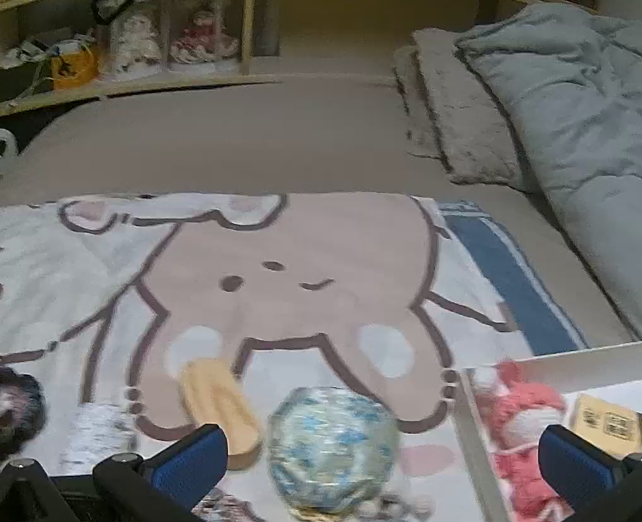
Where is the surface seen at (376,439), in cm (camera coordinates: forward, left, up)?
(29.9, -3.5, -11.9)

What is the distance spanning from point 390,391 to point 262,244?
22.9 centimetres

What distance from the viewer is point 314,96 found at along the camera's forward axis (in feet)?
3.126

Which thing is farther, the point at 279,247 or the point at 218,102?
the point at 218,102

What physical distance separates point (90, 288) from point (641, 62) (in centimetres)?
94.3

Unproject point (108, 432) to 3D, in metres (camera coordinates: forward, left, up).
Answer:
(0.280, 0.146, -0.109)

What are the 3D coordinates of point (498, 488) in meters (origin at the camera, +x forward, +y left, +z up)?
(0.252, -0.108, -0.140)

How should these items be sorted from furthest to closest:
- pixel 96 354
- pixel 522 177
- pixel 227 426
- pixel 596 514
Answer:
pixel 522 177 → pixel 96 354 → pixel 227 426 → pixel 596 514

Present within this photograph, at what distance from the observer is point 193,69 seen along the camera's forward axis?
3.372ft

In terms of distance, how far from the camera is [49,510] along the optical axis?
0.067 metres

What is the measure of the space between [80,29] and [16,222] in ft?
2.726

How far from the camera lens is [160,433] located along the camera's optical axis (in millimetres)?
320

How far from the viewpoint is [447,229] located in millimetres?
558

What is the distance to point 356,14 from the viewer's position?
3.836ft

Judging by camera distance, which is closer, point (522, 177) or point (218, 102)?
point (522, 177)

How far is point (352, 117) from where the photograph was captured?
0.892m

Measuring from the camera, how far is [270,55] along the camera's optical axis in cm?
121.2

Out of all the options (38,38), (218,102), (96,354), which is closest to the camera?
(96,354)

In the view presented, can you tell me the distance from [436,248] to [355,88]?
0.617 m

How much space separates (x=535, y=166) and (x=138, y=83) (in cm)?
86.5

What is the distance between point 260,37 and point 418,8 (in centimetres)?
43.6

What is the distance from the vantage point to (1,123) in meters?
0.954

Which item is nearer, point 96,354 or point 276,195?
point 96,354
